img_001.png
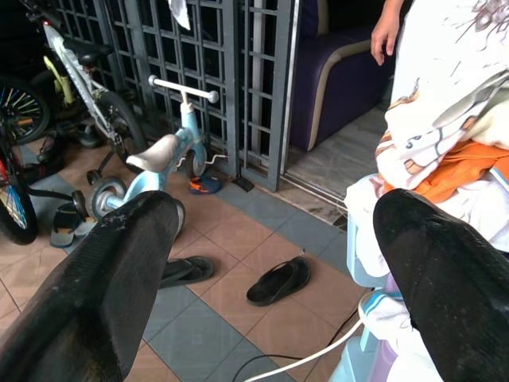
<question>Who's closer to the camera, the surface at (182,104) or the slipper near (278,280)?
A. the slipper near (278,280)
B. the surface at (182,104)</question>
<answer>A</answer>
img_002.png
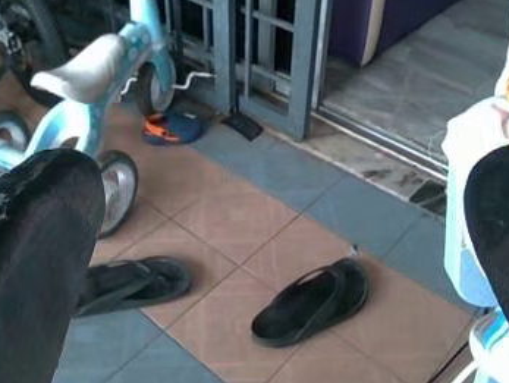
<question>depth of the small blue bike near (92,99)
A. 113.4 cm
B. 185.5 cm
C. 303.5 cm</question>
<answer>A</answer>
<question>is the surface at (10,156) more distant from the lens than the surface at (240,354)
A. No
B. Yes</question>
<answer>B</answer>
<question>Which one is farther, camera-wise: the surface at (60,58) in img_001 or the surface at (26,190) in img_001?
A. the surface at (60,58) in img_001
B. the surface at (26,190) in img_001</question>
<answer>A</answer>
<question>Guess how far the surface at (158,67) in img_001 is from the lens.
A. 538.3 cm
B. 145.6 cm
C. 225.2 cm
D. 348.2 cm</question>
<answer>B</answer>
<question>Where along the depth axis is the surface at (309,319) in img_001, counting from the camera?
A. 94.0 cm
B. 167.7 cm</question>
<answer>A</answer>
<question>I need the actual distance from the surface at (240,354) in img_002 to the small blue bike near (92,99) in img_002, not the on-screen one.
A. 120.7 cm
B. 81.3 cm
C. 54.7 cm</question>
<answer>C</answer>
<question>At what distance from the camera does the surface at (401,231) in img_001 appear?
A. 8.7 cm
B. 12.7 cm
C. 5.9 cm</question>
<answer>A</answer>
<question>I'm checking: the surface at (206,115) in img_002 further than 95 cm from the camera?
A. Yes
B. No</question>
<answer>A</answer>
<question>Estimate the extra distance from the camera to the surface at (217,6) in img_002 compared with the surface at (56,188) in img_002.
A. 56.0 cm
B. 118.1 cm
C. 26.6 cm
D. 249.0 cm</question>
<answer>B</answer>
